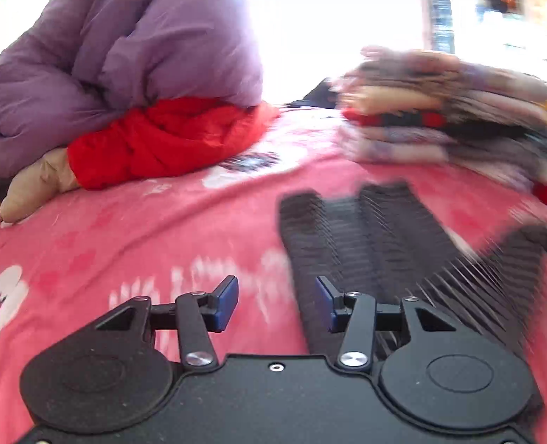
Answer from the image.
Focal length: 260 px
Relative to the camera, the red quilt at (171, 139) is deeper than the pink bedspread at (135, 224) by 11.9 centimetres.
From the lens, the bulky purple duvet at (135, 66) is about 39.2 centimetres away.
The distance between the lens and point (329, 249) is 26.1 centimetres.
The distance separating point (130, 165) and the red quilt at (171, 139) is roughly 9.6 centimetres.
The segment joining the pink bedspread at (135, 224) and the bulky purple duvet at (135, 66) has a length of 32.4 centimetres.
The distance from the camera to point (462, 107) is 36.4 centimetres.
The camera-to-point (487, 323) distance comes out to 15.0 centimetres.
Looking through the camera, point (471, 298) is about 17.4 centimetres away.
